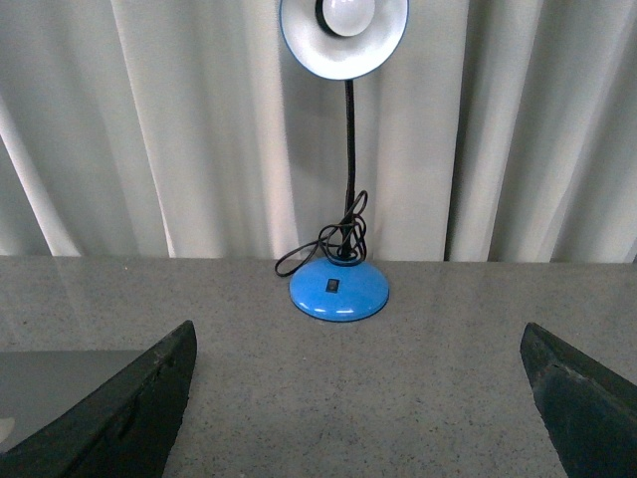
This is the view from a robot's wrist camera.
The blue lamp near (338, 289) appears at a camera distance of 0.523 meters.
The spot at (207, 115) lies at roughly 0.545 meters from the camera.
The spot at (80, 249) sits 0.652 meters from the camera.
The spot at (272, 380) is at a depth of 0.426 meters.
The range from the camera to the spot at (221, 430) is 0.375 meters.
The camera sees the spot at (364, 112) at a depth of 0.527 meters.
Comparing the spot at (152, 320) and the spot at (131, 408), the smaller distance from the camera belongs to the spot at (131, 408).
